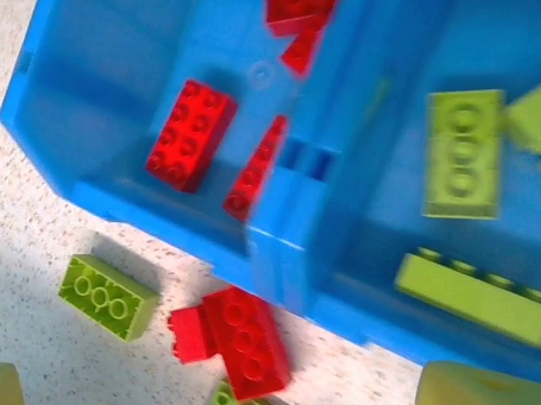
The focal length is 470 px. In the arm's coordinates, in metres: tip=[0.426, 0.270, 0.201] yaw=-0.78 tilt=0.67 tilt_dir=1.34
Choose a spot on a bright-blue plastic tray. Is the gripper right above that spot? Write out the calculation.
Bright-blue plastic tray: at (453, 6)
Going straight down, the gripper lands at: (328, 310)
Offset right in the picture ≈ 0.065 m
Offset up in the picture ≈ 0.157 m
Picture right, in the arm's axes = (cos(yaw), sin(yaw)) = (cos(-0.78), sin(-0.78)) = (0.711, -0.703)
Picture up, in the arm's axes = (-sin(yaw), cos(yaw)) = (0.703, 0.711)
Move = offset right × picture right + offset up × picture up = 0.065 × (0.711, -0.703) + 0.157 × (0.703, 0.711) = (0.157, 0.066) m
Goal = tip + move = (0.426, 0.270) + (0.157, 0.066) = (0.583, 0.336) m
Distance to move = √(0.157² + 0.066²) = 0.170 m
Lined up (within 0.02 m)? 0.170 ≥ 0.02, so no
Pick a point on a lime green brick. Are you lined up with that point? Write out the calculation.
Lime green brick: at (464, 119)
Going straight down, the gripper lands at: (328, 310)
Offset right in the picture ≈ 0.066 m
Offset up in the picture ≈ 0.093 m
Picture right, in the arm's axes = (cos(yaw), sin(yaw)) = (cos(-0.78), sin(-0.78)) = (0.711, -0.703)
Picture up, in the arm's axes = (-sin(yaw), cos(yaw)) = (0.703, 0.711)
Move = offset right × picture right + offset up × picture up = 0.066 × (0.711, -0.703) + 0.093 × (0.703, 0.711) = (0.112, 0.020) m
Goal = tip + move = (0.426, 0.270) + (0.112, 0.020) = (0.538, 0.290) m
Distance to move = √(0.112² + 0.020²) = 0.114 m
Lined up (within 0.02 m)? 0.114 ≥ 0.02, so no
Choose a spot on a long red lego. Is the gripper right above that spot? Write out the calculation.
Long red lego: at (189, 139)
Going straight down, the gripper lands at: (328, 310)
Offset right in the picture ≈ -0.083 m
Offset up in the picture ≈ 0.097 m
Picture right, in the arm's axes = (cos(yaw), sin(yaw)) = (cos(-0.78), sin(-0.78)) = (0.711, -0.703)
Picture up, in the arm's axes = (-sin(yaw), cos(yaw)) = (0.703, 0.711)
Move = offset right × picture right + offset up × picture up = -0.083 × (0.711, -0.703) + 0.097 × (0.703, 0.711) = (0.009, 0.127) m
Goal = tip + move = (0.426, 0.270) + (0.009, 0.127) = (0.435, 0.397) m
Distance to move = √(0.009² + 0.127²) = 0.127 m
Lined up (within 0.02 m)? 0.127 ≥ 0.02, so no
